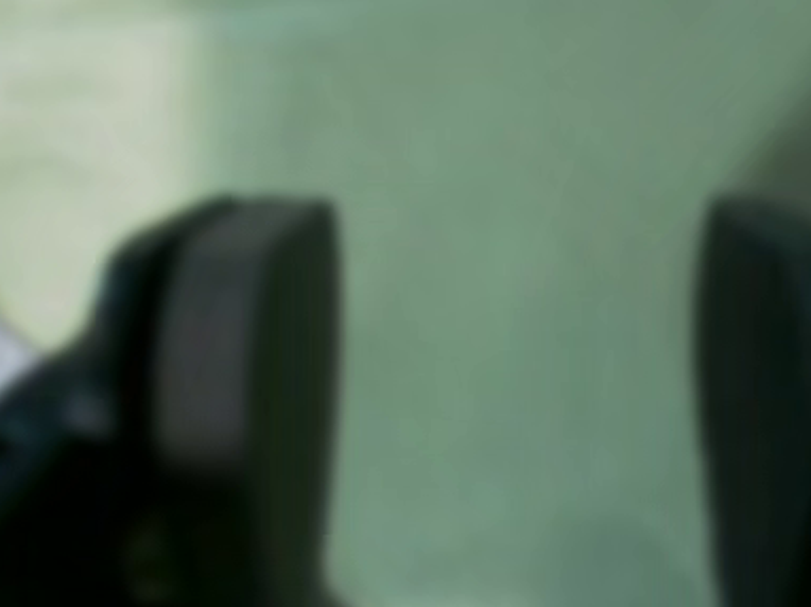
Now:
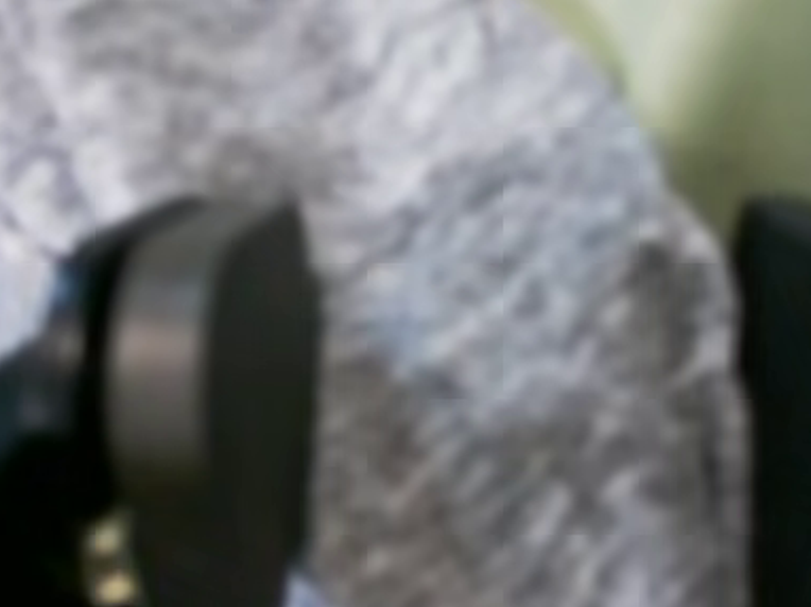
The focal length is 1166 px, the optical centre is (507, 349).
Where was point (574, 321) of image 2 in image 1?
out of view
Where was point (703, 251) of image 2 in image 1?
hidden
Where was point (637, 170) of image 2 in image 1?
hidden
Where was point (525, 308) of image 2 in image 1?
out of view
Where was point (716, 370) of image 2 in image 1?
hidden
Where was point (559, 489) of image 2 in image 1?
out of view
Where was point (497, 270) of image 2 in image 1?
out of view
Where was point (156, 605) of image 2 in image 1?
on the gripper
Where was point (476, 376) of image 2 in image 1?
out of view
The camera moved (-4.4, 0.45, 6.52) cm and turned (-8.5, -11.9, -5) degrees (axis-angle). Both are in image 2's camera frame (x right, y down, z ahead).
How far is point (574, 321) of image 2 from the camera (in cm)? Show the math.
Match in image 1: out of view, so can't triangulate
Estimated depth ~ 11.0 cm
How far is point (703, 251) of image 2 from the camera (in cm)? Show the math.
Match in image 1: hidden, so can't triangulate
Estimated depth ~ 11.0 cm
